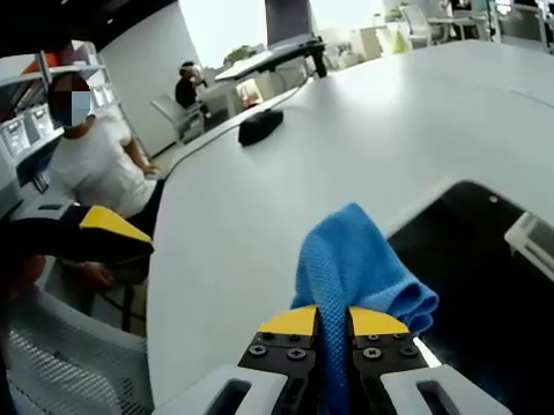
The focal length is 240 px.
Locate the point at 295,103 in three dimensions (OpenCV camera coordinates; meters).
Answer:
(0.032, -0.213, 0.469)

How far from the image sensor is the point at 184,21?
3163 millimetres

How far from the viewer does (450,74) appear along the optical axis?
0.33 m

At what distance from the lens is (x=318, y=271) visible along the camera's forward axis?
0.388ft

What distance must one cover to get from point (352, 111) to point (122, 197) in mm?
980

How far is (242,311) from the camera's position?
161 millimetres

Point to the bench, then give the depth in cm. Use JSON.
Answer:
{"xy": [318, 158], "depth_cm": 26.7}

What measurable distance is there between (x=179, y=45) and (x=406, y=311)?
15.453 feet

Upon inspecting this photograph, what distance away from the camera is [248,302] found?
0.540 feet

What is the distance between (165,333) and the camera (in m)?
0.17

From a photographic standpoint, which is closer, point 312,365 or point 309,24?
point 312,365

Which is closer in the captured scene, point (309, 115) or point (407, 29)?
point (309, 115)

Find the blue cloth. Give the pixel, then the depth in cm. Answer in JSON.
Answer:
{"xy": [356, 266], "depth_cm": 11.8}

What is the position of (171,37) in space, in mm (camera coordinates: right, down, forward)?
(-2032, -2901, 3266)

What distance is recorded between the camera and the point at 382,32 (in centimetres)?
315.1

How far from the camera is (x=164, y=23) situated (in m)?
3.12

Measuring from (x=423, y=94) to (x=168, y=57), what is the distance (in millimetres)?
4543

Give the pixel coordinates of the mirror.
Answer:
(516, 319)

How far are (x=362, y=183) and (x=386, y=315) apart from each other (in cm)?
14.0

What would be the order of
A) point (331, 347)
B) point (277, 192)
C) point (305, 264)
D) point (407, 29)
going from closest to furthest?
point (331, 347) < point (305, 264) < point (277, 192) < point (407, 29)
